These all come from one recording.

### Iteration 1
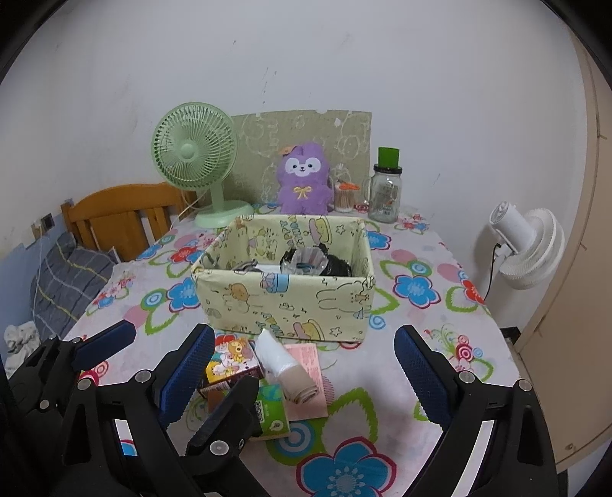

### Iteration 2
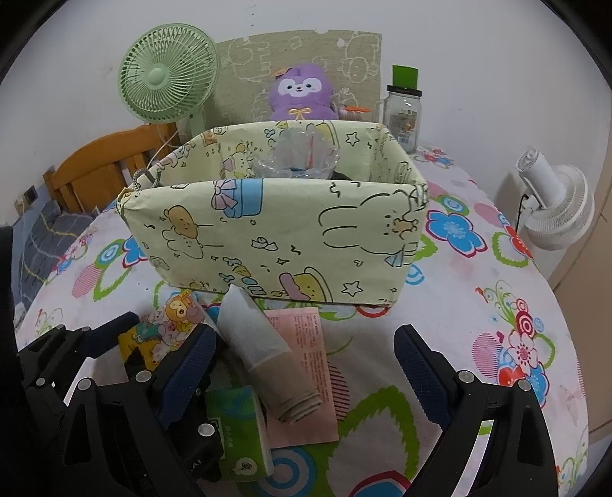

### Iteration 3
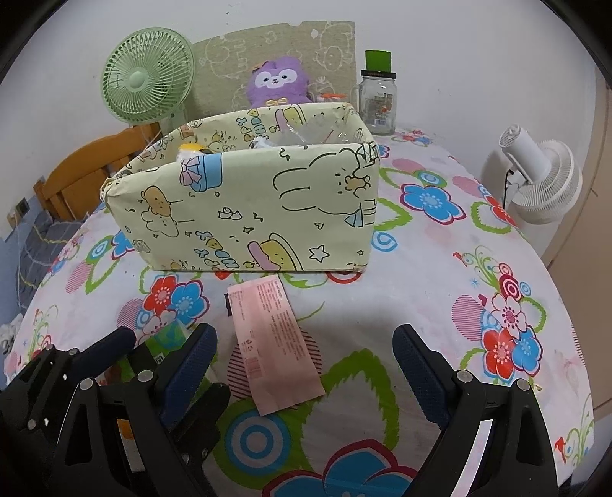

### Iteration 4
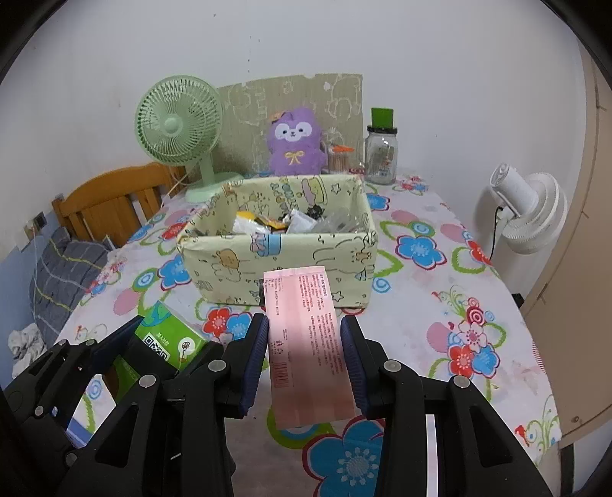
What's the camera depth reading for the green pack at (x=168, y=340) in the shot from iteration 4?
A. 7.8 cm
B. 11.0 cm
B.
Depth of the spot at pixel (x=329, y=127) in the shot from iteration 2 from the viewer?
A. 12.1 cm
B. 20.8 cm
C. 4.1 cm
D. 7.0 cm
B.

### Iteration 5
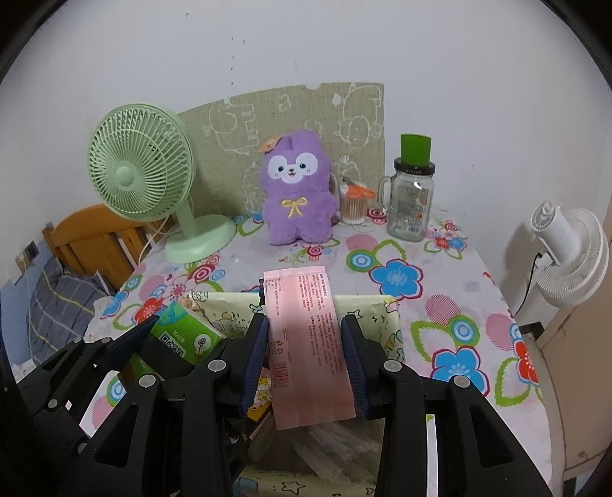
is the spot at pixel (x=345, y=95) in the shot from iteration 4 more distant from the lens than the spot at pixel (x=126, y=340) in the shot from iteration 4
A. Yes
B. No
A.

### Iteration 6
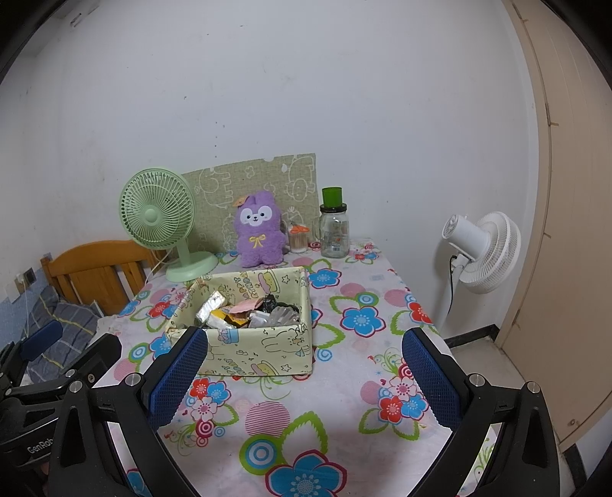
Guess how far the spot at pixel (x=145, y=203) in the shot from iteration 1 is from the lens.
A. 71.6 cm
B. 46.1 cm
A.
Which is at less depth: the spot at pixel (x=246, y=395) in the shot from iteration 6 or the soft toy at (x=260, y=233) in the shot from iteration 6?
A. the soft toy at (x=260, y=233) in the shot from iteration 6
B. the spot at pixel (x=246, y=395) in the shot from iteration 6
B.
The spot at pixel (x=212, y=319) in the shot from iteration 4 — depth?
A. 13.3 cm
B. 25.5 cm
B.
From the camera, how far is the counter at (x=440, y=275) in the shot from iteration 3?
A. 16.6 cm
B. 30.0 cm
A.
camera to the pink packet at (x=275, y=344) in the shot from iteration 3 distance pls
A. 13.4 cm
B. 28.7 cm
A.
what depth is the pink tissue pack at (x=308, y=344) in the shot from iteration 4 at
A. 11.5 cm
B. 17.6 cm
A.
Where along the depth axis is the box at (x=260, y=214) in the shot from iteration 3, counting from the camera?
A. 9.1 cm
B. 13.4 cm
B.
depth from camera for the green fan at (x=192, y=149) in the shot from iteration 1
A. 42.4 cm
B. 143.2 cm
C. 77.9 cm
A.
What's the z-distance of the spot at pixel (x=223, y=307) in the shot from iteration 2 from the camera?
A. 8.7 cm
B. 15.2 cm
B.
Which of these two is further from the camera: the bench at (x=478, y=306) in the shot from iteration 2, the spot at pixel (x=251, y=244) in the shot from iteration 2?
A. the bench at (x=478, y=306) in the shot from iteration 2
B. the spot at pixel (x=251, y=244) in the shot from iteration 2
A.
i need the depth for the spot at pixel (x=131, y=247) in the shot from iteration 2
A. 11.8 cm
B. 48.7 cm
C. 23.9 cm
C.
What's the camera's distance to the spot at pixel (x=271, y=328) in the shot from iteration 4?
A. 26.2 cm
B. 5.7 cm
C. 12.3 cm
C.
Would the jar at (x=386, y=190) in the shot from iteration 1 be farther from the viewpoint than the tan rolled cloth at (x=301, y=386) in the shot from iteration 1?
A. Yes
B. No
A.
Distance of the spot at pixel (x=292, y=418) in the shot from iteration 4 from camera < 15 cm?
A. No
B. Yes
B.
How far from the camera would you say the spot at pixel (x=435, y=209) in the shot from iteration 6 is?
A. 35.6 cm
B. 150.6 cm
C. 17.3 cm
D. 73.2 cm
D.
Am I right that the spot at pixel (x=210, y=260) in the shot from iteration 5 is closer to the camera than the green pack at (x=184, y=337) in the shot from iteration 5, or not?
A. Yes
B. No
B.
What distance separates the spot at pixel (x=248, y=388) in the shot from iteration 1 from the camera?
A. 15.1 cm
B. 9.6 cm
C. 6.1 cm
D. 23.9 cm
B.
